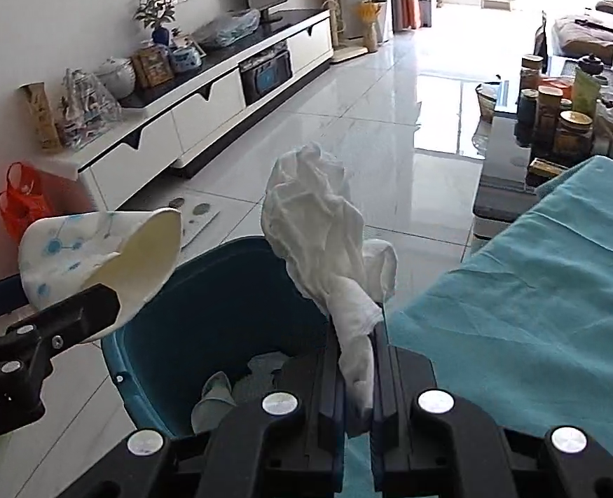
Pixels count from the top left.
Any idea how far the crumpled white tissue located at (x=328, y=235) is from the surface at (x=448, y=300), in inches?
6.9
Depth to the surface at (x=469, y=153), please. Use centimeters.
178.5
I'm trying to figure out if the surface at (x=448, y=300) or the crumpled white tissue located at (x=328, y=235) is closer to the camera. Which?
crumpled white tissue located at (x=328, y=235)
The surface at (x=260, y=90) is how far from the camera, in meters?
2.171
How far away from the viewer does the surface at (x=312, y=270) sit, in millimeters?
115
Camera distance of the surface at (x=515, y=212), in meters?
0.811
